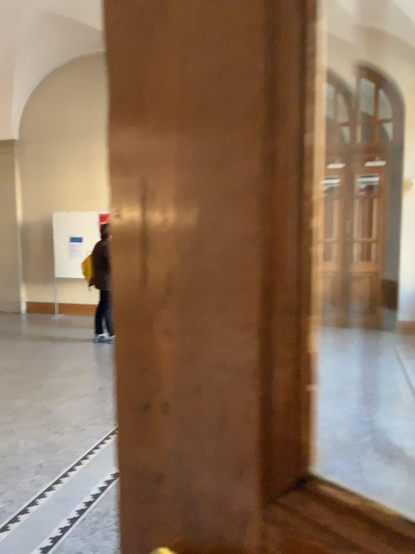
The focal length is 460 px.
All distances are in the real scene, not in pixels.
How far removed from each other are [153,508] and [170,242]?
179 mm

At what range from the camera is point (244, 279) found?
9.3 inches

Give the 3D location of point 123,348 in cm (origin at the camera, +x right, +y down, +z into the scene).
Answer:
(-6, 5, 32)

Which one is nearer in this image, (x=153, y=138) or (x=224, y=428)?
(x=224, y=428)

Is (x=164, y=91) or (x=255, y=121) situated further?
(x=164, y=91)

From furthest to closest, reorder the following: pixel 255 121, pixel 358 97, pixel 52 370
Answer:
pixel 52 370 > pixel 358 97 > pixel 255 121

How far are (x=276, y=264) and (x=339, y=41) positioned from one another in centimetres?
162

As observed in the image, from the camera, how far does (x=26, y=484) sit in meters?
2.90

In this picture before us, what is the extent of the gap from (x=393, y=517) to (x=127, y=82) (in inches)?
10.9

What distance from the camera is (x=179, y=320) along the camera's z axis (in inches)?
10.8

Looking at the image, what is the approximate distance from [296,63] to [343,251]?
1.56 metres

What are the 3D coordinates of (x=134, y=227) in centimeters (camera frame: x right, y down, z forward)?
(-5, -3, 30)

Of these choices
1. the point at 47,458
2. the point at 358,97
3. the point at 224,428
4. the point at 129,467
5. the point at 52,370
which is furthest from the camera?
the point at 52,370

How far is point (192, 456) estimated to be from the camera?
10.8 inches

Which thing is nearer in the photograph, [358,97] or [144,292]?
[144,292]

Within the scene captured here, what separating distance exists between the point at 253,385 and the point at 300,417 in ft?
0.10

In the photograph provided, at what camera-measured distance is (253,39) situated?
0.70 feet

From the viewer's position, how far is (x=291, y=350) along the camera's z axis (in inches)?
9.3

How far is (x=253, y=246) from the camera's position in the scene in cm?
23

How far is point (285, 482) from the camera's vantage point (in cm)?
24

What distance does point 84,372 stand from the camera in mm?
4863

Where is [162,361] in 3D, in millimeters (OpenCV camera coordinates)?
(-28, 57, 289)

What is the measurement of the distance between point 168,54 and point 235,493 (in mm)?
247
